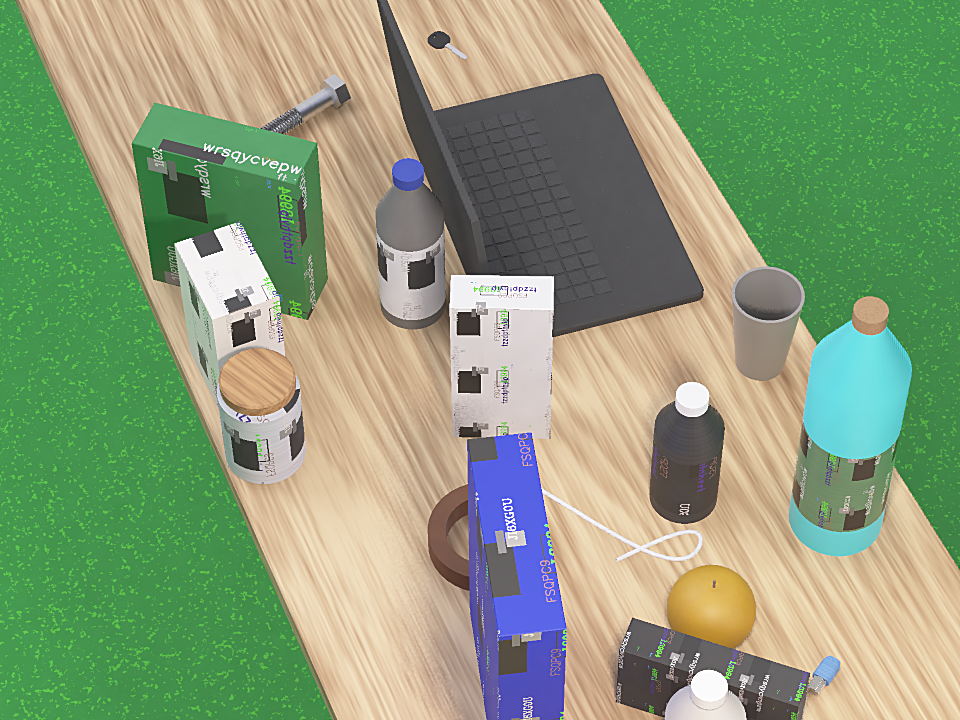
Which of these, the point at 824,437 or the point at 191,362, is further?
the point at 191,362

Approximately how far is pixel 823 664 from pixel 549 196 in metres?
0.610

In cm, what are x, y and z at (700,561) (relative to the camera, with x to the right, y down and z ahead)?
(20.6, 18.8, 250.6)

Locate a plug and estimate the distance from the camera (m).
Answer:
(823, 675), 2.416 m

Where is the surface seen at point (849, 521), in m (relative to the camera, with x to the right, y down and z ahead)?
(0.339, 0.148, 2.464)

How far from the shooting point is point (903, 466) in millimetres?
3659

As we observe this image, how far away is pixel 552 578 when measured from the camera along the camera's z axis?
217.5 centimetres

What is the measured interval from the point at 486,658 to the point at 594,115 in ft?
2.445

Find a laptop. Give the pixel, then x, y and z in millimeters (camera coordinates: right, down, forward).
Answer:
[548, 194], at (71, -171, 2771)

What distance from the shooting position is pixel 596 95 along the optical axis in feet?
9.376

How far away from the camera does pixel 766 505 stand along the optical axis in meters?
2.545

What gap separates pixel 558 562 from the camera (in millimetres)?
2507

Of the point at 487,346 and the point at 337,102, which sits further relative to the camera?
the point at 337,102

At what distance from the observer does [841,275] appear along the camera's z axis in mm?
3867

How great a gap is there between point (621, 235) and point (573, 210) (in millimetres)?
59

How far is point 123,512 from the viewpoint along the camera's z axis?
3.619 meters

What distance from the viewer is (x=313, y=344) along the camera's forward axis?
8.752 feet

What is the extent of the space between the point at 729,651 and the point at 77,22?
109.0 centimetres
